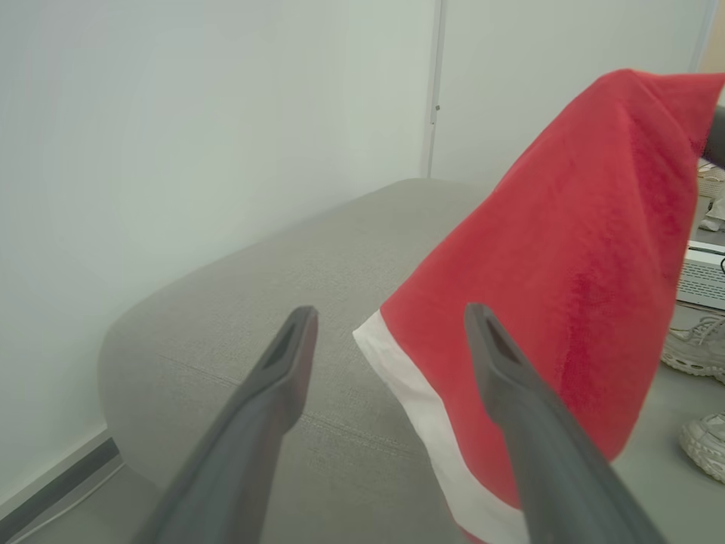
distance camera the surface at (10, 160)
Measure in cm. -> 50.2 cm
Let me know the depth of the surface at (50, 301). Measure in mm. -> 589 mm
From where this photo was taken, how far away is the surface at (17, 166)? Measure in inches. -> 20.1 in
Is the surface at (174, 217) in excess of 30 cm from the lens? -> yes
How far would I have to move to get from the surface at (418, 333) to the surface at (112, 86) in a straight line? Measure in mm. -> 657 mm
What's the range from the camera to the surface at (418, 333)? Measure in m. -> 0.166 m
